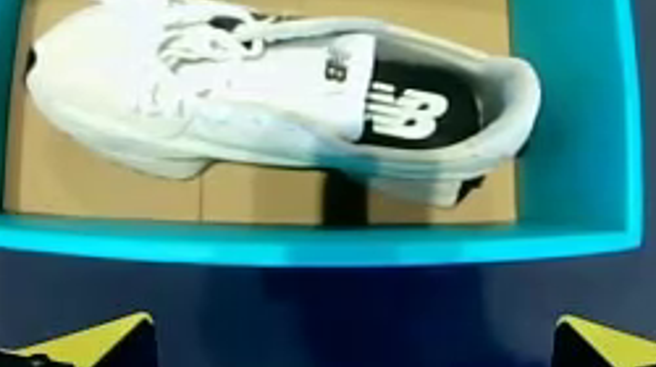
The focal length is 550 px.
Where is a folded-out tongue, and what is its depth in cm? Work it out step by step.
Position in the image: (316, 82)
Endpoints: (233, 69), (366, 88)
Span in pixels = sqrt((366 - 233)^2 + (88 - 69)^2) = 134 px
True span: about 6.5 cm
Distance from the camera = focal length * true span / span in pixels = 550 * 6.5 / 134 = 26.7 cm
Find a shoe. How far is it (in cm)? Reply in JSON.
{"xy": [166, 82], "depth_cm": 26.4}
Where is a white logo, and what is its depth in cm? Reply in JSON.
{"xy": [410, 111], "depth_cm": 32.1}
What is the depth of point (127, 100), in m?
0.269
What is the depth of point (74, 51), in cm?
27.7
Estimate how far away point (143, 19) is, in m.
0.271
